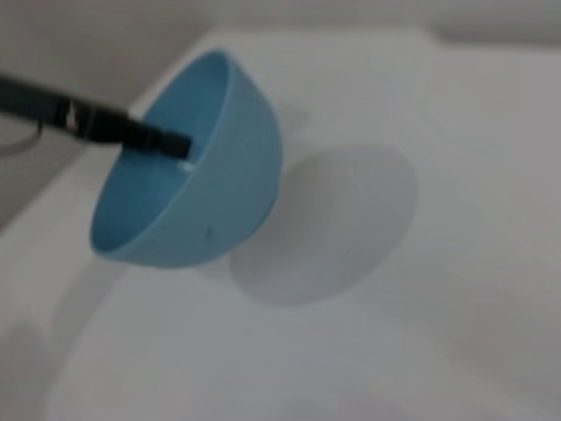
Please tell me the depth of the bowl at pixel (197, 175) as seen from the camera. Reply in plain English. I'd say 0.276 m.
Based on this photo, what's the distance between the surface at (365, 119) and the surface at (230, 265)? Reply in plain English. That's roughly 0.179 m.
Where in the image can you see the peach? This image doesn't seem to have a peach in it.
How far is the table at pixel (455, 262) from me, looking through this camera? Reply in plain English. It's 0.332 m away.
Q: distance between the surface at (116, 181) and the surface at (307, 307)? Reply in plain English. 0.168 m or so.
